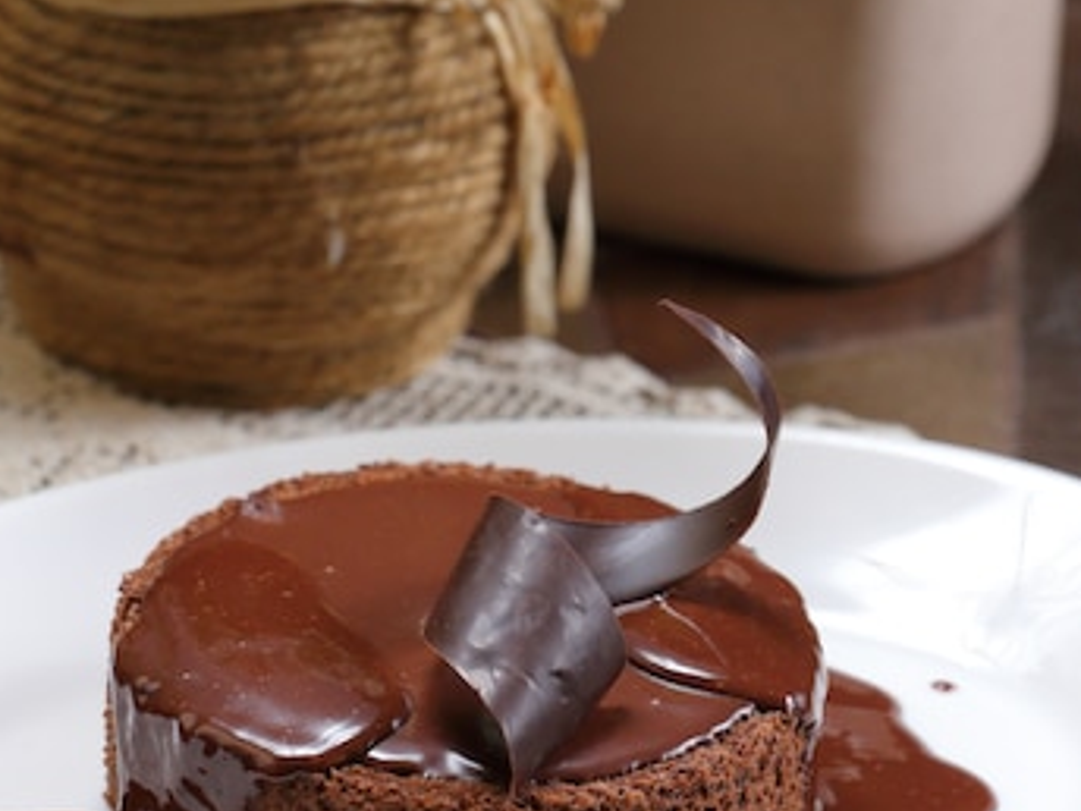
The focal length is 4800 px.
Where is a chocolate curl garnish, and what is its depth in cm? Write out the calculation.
Location: (576, 592)
Edges: (482, 705), (765, 372)
Size in pixels = √((765 - 482)² + (705 - 372)²) = 437 px
True size ≈ 5.2 cm
Depth = focal length × true size / size in pixels = 4800 × 5.2 / 437 = 57.1 cm
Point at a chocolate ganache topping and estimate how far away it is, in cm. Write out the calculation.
Location: (450, 633)
Edges: (111, 696), (777, 576)
Size in pixels = √((777 - 111)² + (696 - 576)²) = 677 px
True size ≈ 8.2 cm
Depth = focal length × true size / size in pixels = 4800 × 8.2 / 677 = 58.1 cm
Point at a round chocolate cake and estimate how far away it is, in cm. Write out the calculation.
Location: (460, 733)
Edges: (114, 689), (806, 777)
Size in pixels = √((806 - 114)² + (777 - 689)²) = 698 px
True size ≈ 8.4 cm
Depth = focal length × true size / size in pixels = 4800 × 8.4 / 698 = 57.8 cm
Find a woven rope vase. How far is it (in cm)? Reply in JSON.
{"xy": [243, 130], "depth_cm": 72.2}
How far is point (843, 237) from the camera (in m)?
0.80
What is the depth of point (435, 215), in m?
0.74
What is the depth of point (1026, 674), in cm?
63.9
